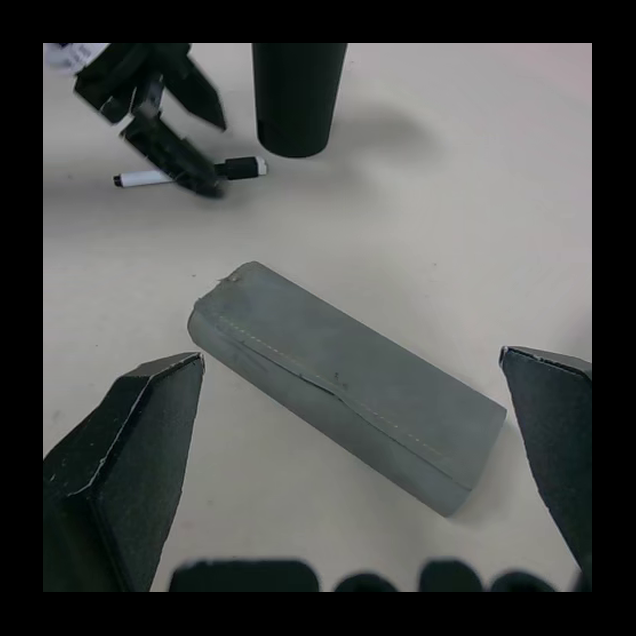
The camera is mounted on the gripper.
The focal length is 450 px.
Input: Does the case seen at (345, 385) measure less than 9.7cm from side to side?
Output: yes
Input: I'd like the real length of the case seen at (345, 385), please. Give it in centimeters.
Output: It's 15.8cm long.
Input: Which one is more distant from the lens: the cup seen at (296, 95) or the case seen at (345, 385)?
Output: That would be the cup.
